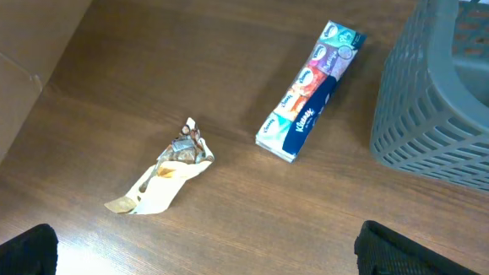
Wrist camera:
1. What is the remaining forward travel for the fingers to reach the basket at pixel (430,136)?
18.6 centimetres
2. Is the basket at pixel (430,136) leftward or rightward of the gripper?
right
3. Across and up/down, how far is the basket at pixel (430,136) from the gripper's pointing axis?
right 21.9 centimetres, down 4.6 centimetres
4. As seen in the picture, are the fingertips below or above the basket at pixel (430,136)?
below
